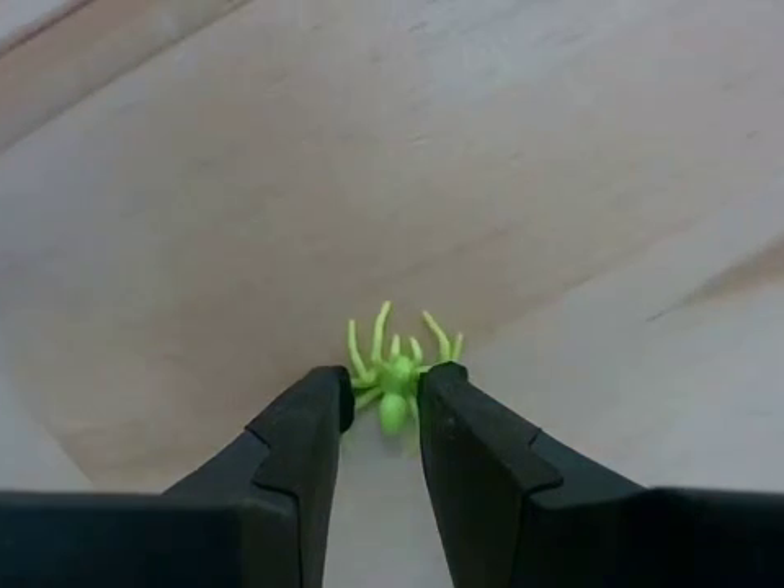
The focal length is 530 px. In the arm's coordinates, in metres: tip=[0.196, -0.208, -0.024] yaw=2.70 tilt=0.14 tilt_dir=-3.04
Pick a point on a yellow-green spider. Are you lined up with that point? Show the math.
Yellow-green spider: at (389, 392)
Going straight down, the gripper lands at: (380, 390)
Offset right in the image: about -0.001 m
Offset up in the image: about 0.005 m
Image right, in the arm's axes = (cos(yaw), sin(yaw)) = (cos(2.70), sin(2.70)) = (-0.904, 0.427)
Image up, in the arm's axes = (-sin(yaw), cos(yaw)) = (-0.427, -0.904)
Move = offset right * image right + offset up * image up = -0.001 * (-0.904, 0.427) + 0.005 * (-0.427, -0.904) = (-0.001, -0.005) m
New position = tip + move = (0.196, -0.208) + (-0.001, -0.005) = (0.195, -0.213) m
Length of the move = sqrt((-0.001)^2 + (-0.005)^2) = 0.005 m
Lined up (within 0.02 m)? 0.005 < 0.02, so yes
